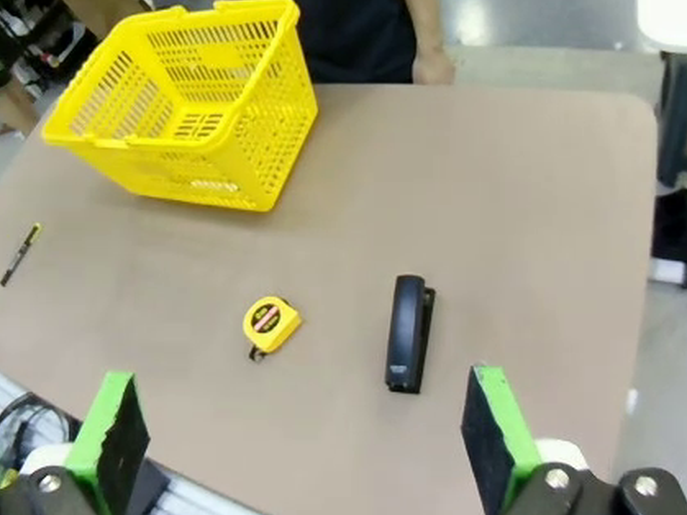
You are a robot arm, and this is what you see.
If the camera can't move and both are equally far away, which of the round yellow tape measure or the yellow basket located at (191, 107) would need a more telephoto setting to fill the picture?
the round yellow tape measure
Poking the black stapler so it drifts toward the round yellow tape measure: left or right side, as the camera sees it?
right
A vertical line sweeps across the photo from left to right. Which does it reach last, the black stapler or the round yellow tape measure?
the black stapler
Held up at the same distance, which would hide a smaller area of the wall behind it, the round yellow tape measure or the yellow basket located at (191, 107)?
the round yellow tape measure
